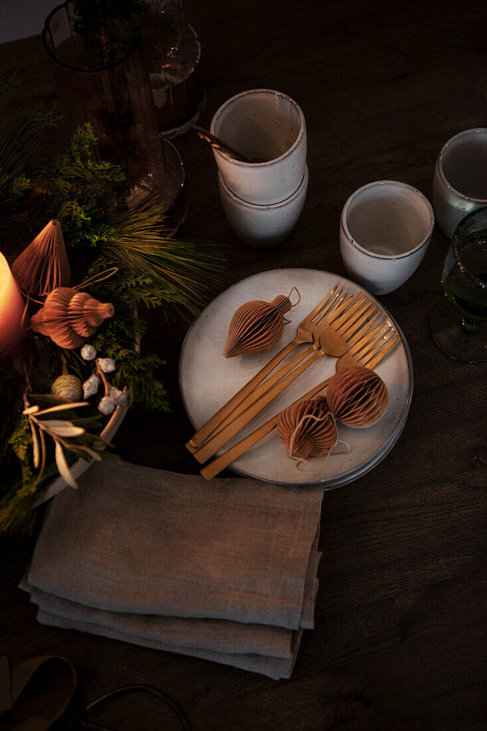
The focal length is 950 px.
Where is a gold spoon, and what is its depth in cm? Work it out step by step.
Location: (223, 145)
Endpoints: (191, 125), (266, 161)
Size in the image = √((266 - 191)² + (161 - 125)²) = 83 px
Actual size ≈ 7.3 cm
Distance from the camera = focal length · actual size / size in the image = 950 · 7.3 / 83 = 83.6 cm
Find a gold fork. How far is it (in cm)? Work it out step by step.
Location: (351, 357)
Endpoints: (204, 476), (392, 331)
Size in the image = √((392 - 204)² + (476 - 331)²) = 237 px
Actual size ≈ 21.2 cm
Distance from the camera = focal length · actual size / size in the image = 950 · 21.2 / 237 = 85.0 cm
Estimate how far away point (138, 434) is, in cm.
87.1
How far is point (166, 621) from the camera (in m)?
0.783
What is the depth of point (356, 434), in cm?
81.9
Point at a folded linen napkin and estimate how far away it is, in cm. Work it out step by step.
Location: (182, 563)
Endpoints: (37, 545), (316, 580)
Size in the image = √((316 - 37)² + (580 - 545)²) = 281 px
Actual size ≈ 23.3 cm
Distance from the camera = focal length · actual size / size in the image = 950 · 23.3 / 281 = 78.8 cm
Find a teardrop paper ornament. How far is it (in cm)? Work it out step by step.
Location: (70, 316)
Endpoints: (30, 323), (113, 308)
Size in the image = √((113 - 30)² + (323 - 308)²) = 84 px
Actual size ≈ 6.5 cm
Distance from the camera = focal length · actual size / size in the image = 950 · 6.5 / 84 = 73.5 cm
